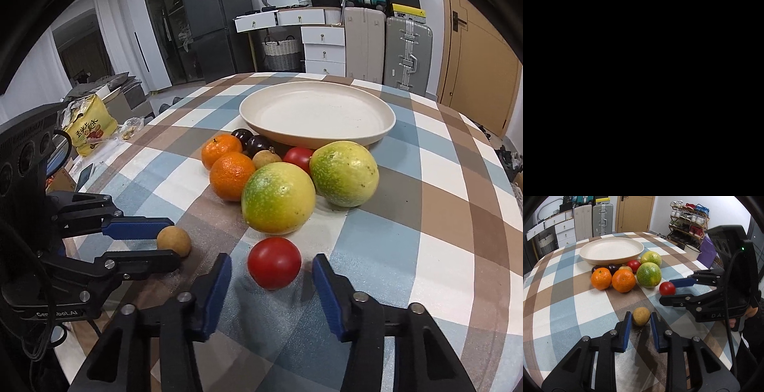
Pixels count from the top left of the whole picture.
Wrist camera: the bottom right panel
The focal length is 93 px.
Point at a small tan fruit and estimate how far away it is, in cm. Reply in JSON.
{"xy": [641, 318], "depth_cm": 12.7}
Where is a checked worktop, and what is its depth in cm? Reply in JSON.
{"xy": [568, 304], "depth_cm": 16.8}
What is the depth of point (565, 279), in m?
0.22
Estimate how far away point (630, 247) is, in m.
0.38
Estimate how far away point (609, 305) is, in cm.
18.8
